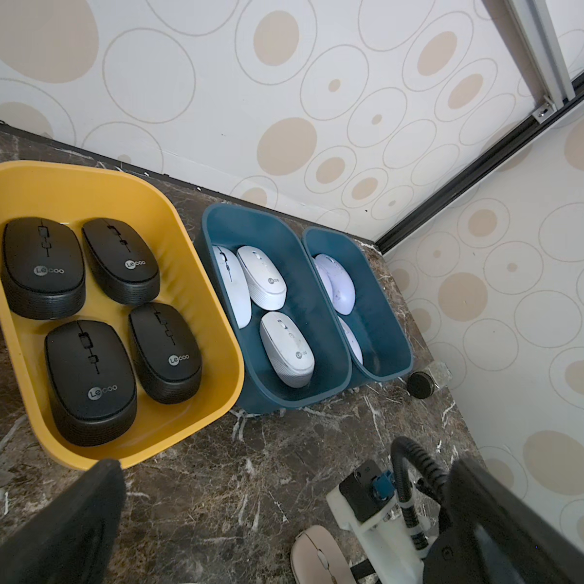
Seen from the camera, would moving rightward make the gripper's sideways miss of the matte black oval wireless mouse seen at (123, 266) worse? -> yes
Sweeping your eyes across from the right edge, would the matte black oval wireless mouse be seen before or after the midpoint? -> after
